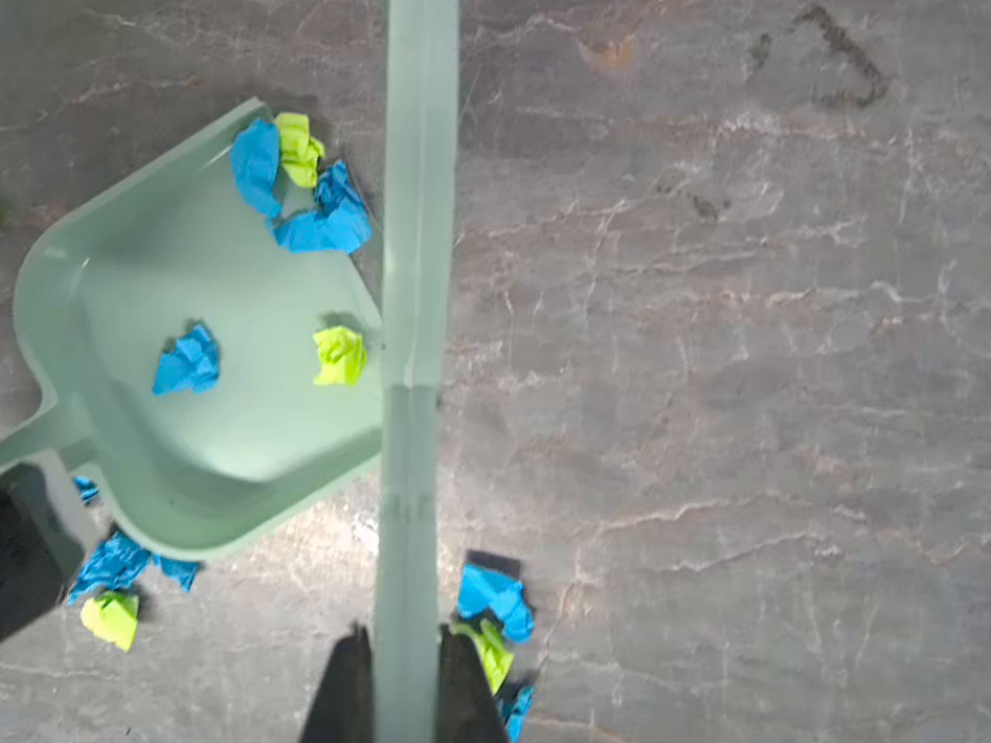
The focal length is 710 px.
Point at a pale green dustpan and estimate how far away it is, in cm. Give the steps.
Pixel: (165, 257)
Opposite edges: (37, 241), (235, 548)
Apparent size = sqrt((235 - 37)^2 + (548 - 241)^2) = 365 px
Actual size: about 14.4 cm
Distance from the camera = focal length * actual size / apparent size = 710 * 14.4 / 365 = 28.0 cm
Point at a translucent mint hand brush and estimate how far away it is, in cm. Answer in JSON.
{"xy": [417, 279], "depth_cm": 9.9}
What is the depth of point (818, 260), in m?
0.268
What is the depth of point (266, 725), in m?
0.321
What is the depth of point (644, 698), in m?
0.296
